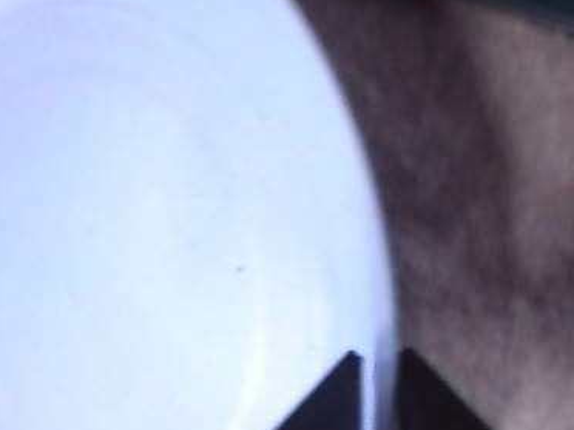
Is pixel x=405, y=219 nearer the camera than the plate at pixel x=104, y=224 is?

Yes.

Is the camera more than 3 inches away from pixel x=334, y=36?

Yes.

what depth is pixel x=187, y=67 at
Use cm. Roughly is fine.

Its depth is about 15 centimetres.

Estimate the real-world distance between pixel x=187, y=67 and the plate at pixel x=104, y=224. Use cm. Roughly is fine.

About 4 centimetres, straight-line.

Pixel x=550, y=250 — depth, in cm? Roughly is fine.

I'd estimate 12 centimetres.

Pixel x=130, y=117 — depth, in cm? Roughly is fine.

It's roughly 16 centimetres from the lens.

